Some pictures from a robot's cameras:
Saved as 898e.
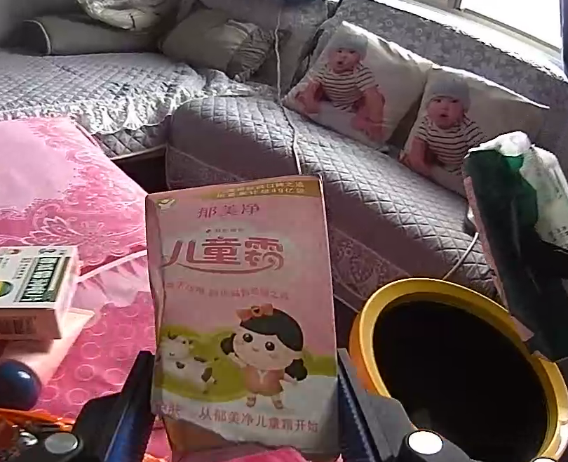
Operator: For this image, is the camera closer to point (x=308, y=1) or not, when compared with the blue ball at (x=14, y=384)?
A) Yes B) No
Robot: B
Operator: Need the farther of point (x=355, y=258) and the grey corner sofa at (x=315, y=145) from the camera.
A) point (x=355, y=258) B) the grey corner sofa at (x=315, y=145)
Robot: B
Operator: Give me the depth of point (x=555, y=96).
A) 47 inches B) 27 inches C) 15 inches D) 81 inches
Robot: A
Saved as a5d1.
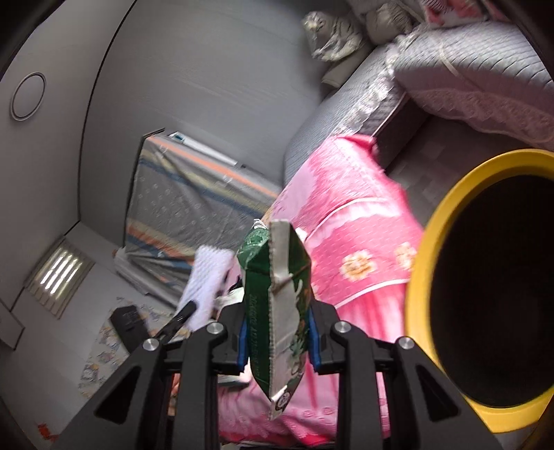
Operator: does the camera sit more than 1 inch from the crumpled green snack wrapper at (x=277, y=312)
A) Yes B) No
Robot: A
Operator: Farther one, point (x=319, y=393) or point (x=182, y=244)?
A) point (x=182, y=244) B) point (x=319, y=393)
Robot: A
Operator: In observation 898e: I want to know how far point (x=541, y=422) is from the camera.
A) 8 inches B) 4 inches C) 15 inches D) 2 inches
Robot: C
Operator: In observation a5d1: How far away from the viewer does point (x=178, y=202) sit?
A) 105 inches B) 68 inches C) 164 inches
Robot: B
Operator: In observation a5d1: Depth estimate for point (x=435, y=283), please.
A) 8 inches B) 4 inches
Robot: A
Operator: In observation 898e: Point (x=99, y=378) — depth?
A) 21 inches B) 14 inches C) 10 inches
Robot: C
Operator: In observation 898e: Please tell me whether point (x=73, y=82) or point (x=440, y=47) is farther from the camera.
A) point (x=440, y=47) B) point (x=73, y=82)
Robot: A
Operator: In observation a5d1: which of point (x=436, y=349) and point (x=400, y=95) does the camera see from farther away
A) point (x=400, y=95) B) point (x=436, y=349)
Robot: A
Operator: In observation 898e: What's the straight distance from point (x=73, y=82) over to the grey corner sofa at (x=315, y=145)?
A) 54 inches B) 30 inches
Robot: B
